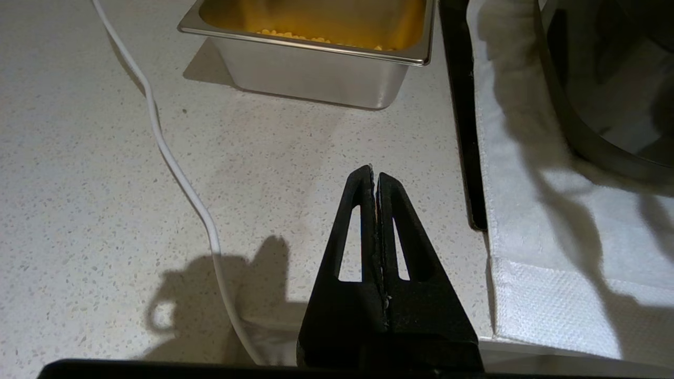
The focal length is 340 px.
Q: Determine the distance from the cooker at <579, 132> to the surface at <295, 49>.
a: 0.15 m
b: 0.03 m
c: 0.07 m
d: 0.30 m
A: d
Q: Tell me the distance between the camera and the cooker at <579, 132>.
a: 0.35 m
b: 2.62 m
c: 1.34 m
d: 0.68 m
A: a
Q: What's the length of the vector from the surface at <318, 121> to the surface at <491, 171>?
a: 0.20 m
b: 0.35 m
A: a
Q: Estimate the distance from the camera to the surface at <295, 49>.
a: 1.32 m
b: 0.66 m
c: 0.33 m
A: c
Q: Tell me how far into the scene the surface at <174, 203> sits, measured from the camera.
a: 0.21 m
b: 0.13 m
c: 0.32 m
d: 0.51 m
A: c
